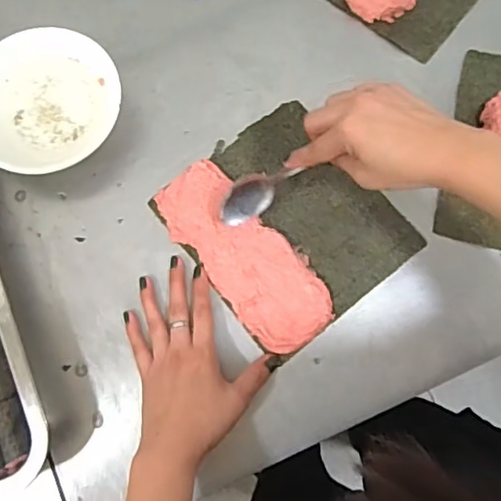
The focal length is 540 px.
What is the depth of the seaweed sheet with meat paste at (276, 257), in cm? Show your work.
Endpoints: (217, 145), (352, 307)
Real size ≈ 19.9 cm
Apparent size = sqrt((352 - 217)^2 + (307 - 145)^2) = 211 px
Distance = focal length * real size / apparent size = 540 * 19.9 / 211 = 50.9 cm
